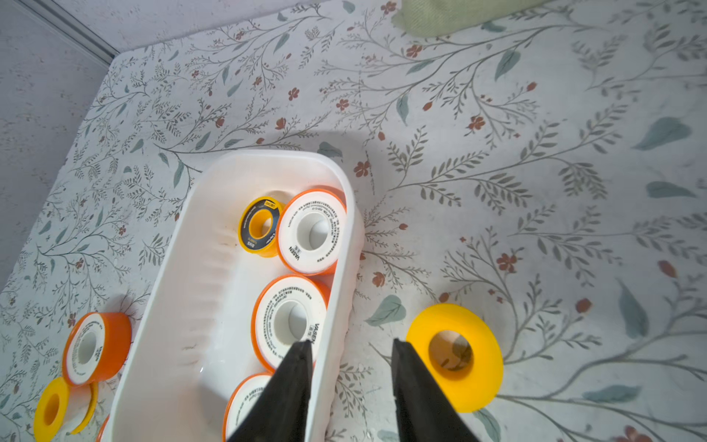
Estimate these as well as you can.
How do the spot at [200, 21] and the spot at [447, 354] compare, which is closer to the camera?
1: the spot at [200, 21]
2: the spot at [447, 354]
2: the spot at [447, 354]

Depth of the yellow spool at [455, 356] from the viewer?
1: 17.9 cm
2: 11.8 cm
1: 17.9 cm

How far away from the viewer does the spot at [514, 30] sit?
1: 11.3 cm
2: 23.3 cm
2: 23.3 cm

